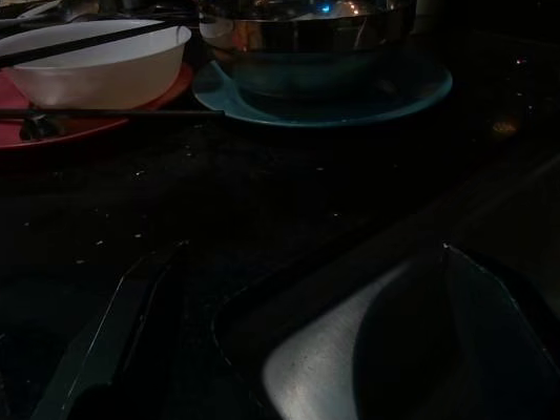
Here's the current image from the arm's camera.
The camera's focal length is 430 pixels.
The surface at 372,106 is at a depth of 31.8 cm.
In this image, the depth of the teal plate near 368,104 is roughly 32.3 cm.
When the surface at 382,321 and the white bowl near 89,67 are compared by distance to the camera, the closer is the surface at 382,321.
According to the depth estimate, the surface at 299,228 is 22.4 cm from the camera.
